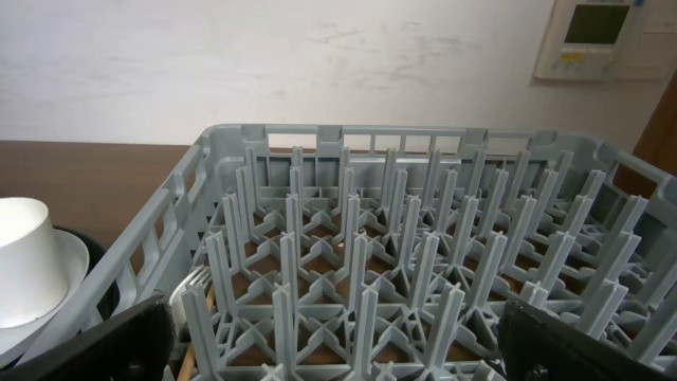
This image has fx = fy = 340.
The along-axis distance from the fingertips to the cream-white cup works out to 12.6 centimetres.
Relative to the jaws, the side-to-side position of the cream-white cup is 22.2 centimetres to the left.
